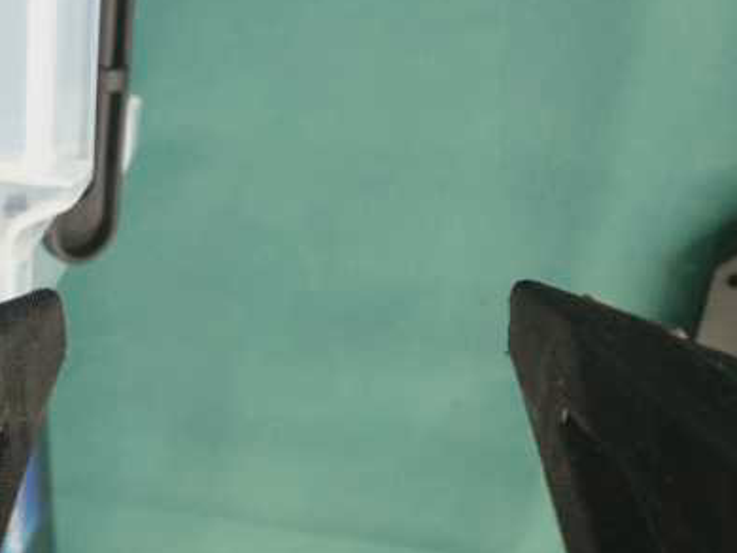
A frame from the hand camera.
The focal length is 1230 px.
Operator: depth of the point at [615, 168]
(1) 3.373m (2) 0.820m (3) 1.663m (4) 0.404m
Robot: 4
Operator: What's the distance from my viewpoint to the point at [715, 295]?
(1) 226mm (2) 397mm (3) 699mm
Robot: 2
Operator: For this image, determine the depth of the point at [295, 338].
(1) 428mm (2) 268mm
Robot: 1
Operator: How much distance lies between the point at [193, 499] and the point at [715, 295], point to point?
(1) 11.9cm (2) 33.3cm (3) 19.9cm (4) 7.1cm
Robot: 3
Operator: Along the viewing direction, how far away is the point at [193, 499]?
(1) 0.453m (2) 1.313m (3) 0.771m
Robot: 1
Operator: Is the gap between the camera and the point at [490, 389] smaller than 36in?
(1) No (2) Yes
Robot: 2
